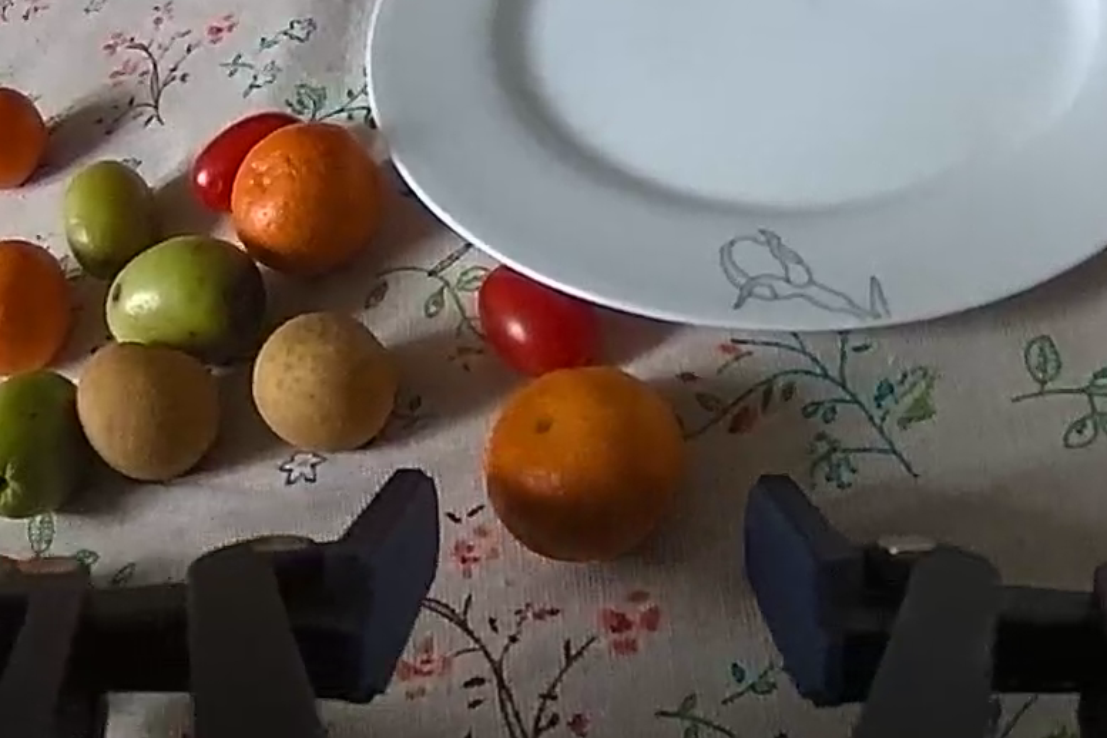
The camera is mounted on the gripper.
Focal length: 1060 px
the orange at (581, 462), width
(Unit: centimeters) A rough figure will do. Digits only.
3
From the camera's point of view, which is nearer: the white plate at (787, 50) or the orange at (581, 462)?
orange
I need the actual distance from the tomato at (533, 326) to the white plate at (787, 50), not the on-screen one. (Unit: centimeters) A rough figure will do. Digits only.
9
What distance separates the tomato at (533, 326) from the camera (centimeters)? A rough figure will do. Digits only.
20
